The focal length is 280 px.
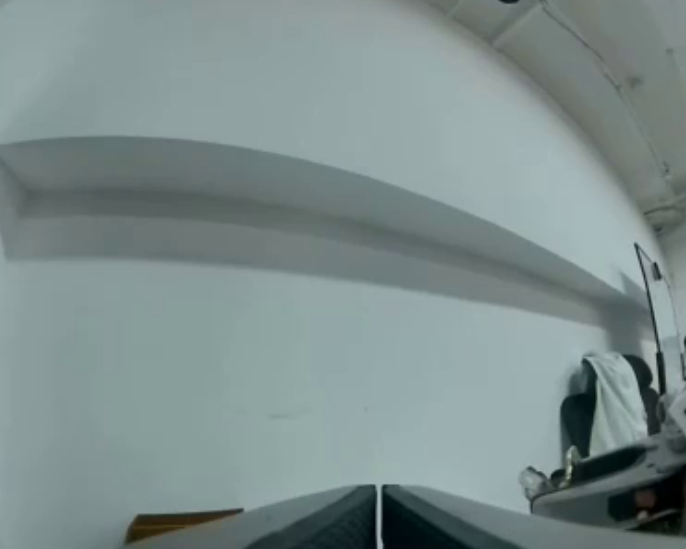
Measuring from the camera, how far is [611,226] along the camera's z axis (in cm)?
130.2

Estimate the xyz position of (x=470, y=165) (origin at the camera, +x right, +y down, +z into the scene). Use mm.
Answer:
(336, -310, 719)

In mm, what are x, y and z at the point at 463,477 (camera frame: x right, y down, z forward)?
(300, 501, 534)

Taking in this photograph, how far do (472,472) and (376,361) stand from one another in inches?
16.09

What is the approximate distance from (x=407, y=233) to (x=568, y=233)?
2.278ft

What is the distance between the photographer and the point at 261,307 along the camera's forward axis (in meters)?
0.538

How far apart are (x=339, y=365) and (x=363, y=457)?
0.201m

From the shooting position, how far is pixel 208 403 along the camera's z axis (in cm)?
43.2

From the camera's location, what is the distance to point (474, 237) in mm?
734

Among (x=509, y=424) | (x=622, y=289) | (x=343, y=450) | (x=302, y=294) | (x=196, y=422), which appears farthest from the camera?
(x=622, y=289)

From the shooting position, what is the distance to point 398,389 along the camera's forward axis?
0.571 m

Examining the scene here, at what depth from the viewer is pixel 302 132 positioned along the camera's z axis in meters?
0.524

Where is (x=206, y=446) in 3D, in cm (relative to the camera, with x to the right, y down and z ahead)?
(-24.6, 28.3, 40.0)

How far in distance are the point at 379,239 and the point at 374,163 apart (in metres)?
0.204

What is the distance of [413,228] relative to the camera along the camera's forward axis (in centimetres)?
71.2

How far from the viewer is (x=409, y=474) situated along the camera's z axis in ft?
1.629

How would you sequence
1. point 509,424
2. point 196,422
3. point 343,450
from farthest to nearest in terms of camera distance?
1. point 509,424
2. point 343,450
3. point 196,422

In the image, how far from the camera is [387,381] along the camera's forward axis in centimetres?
56.8

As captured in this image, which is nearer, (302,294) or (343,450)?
(343,450)

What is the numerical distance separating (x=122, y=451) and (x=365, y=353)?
49.8 centimetres

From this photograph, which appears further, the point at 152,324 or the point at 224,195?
the point at 224,195

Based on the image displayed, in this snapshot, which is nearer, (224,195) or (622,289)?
(224,195)

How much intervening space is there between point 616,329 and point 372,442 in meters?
1.797
